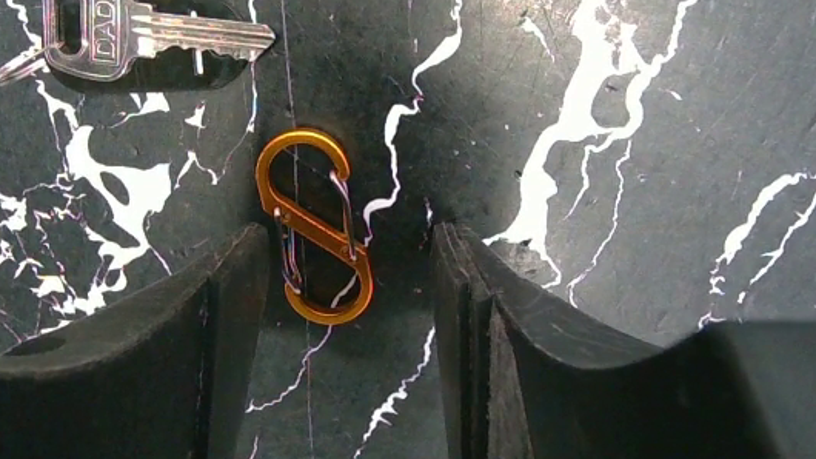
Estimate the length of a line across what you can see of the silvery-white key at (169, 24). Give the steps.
Real size ≈ 5.0 cm
Edges: (45, 24), (264, 24)
Size in the image = 264 - 45 = 219 px
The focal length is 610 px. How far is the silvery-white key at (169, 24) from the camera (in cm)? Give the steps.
Depth = focal length · real size / size in the image = 610 · 5.0 / 219 = 13.9 cm
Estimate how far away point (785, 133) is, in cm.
14.1
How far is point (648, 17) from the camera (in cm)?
13.5
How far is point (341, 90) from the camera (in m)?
0.143
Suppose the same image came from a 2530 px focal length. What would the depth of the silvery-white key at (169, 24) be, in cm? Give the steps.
Depth = focal length · real size / size in the image = 2530 · 5.0 / 219 = 57.8 cm
